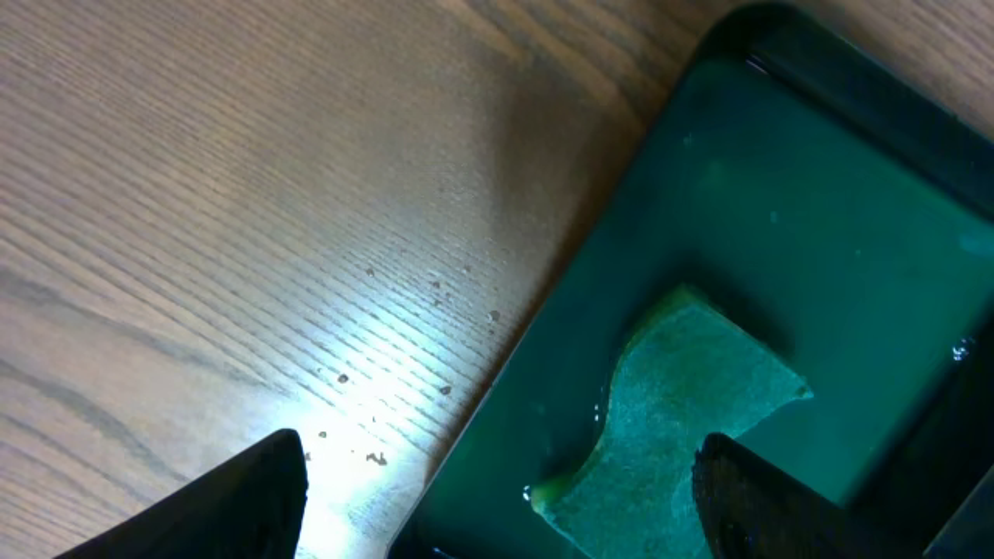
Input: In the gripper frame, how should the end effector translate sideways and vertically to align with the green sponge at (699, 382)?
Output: Right: 0.081 meters / down: 0.054 meters
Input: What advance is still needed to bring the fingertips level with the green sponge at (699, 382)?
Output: 0.093 meters
